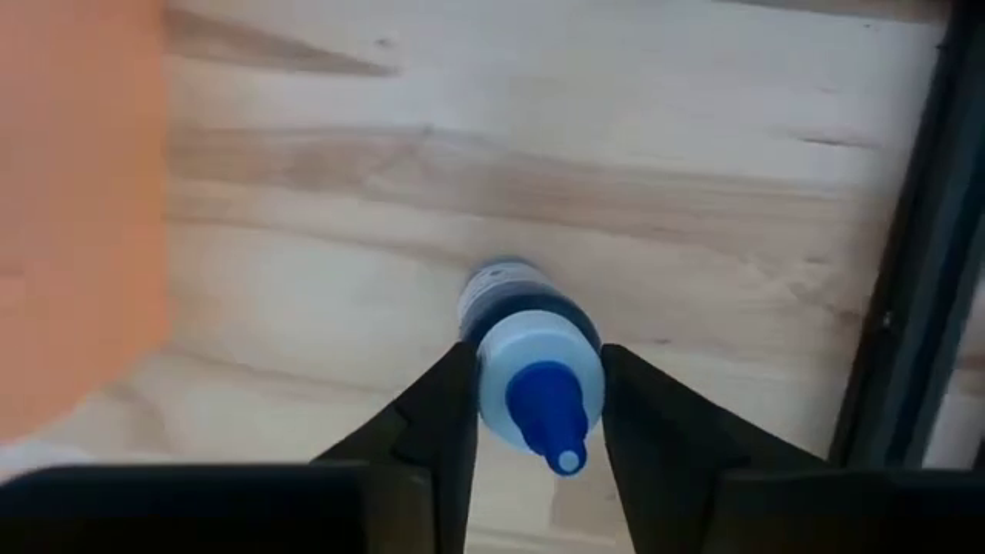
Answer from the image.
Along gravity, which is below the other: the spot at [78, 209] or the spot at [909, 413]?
spot at [909, 413]
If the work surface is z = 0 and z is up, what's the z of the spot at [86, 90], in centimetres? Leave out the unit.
3.6
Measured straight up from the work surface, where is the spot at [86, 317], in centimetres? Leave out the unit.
3.8
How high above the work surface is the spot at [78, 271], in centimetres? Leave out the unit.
4.0
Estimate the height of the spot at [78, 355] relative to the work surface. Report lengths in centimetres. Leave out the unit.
4.1
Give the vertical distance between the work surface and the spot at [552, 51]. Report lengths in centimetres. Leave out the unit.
0.0
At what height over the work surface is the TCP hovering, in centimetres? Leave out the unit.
9.4
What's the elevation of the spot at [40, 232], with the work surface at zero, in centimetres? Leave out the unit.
5.4
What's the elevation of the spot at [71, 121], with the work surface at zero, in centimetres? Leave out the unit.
4.3
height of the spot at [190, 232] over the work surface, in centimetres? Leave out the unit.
0.0
